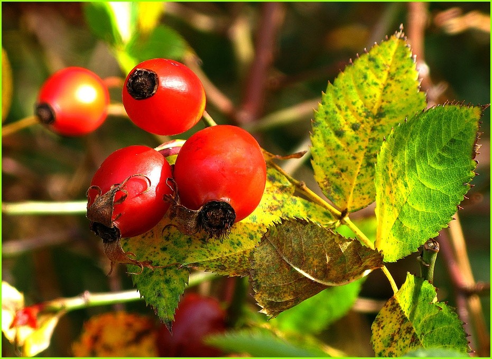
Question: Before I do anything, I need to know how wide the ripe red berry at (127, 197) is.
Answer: 0.5 inches

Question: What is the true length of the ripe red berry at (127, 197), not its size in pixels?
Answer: 0.8 inches

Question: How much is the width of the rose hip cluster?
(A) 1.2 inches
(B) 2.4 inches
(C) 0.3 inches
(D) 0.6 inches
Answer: (A)

